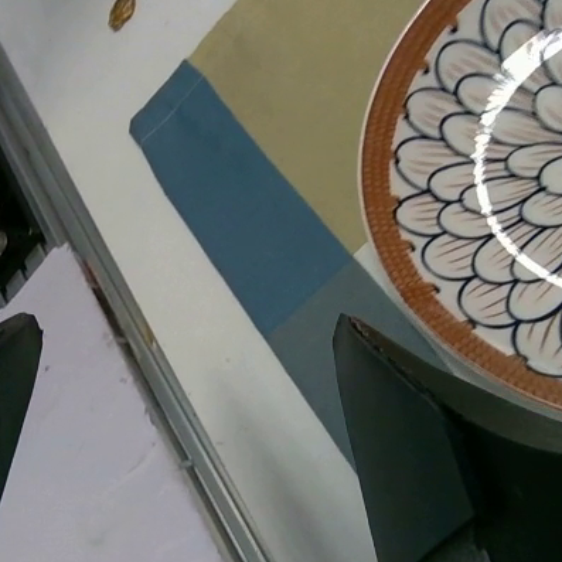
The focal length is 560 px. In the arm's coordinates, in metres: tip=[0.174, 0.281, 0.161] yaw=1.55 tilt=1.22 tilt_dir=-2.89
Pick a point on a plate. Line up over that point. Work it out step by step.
Plate: pixel (513, 143)
Spot straight below the gripper: (378, 362)
Error right in the picture: about 0.069 m
Error up in the picture: about 0.090 m
Picture right, in the arm's axes = (cos(yaw), sin(yaw)) = (cos(1.55), sin(1.55)) = (0.021, 1.000)
Picture up, in the arm's axes = (-sin(yaw), cos(yaw)) = (-1.000, 0.021)
Move = error right * picture right + error up * picture up = 0.069 * (0.021, 1.000) + 0.090 * (-1.000, 0.021) = (-0.089, 0.071) m
Target = tip + move = (0.174, 0.281) + (-0.089, 0.071) = (0.085, 0.352) m
Length of the move = sqrt((-0.089)^2 + 0.071^2) = 0.114 m
Already lined up (within 0.02 m)? 0.114 >= 0.02, so no
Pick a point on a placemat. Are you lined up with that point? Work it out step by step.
Placemat: pixel (248, 136)
Spot straight below the gripper: (378, 362)
Error right in the picture: about -0.068 m
Error up in the picture: about 0.135 m
Picture right, in the arm's axes = (cos(yaw), sin(yaw)) = (cos(1.55), sin(1.55)) = (0.021, 1.000)
Picture up, in the arm's axes = (-sin(yaw), cos(yaw)) = (-1.000, 0.021)
Move = error right * picture right + error up * picture up = -0.068 * (0.021, 1.000) + 0.135 * (-1.000, 0.021) = (-0.136, -0.065) m
Target = tip + move = (0.174, 0.281) + (-0.136, -0.065) = (0.038, 0.216) m
Length of the move = sqrt((-0.136)^2 + (-0.065)^2) = 0.151 m
Lined up (within 0.02 m)? 0.151 >= 0.02, so no
